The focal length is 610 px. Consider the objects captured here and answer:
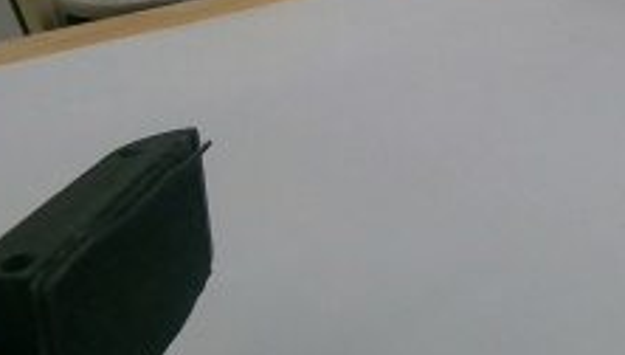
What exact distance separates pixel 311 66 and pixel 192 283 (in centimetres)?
25.9

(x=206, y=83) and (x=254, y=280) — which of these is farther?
(x=206, y=83)

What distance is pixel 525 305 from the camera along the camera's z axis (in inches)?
7.56

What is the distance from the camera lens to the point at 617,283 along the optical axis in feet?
0.629

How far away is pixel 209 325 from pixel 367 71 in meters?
0.170

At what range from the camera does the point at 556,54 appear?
0.318m

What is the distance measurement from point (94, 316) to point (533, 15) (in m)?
0.349

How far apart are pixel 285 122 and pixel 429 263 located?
0.115 m

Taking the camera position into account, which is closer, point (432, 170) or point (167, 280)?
point (167, 280)

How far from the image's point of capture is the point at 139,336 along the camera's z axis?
0.081 m

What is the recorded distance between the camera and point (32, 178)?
28.8cm

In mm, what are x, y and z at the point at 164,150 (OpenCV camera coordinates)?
(-20, -4, 91)

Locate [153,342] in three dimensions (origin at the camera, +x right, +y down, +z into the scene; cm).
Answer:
(-1.9, 2.1, 8.5)

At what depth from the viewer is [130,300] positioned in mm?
79

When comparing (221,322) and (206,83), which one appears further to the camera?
(206,83)

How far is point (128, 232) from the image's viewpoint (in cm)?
7.8

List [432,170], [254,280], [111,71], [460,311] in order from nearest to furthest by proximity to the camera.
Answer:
[460,311]
[254,280]
[432,170]
[111,71]

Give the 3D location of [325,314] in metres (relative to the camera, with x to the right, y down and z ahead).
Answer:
(0.005, 0.043, 0.204)

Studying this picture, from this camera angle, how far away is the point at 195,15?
473mm

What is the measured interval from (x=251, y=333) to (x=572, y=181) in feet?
0.441

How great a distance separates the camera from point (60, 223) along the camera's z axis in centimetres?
7.3

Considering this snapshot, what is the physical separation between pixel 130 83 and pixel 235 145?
0.095 metres

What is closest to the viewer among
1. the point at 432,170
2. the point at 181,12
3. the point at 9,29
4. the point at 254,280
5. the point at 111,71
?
the point at 254,280
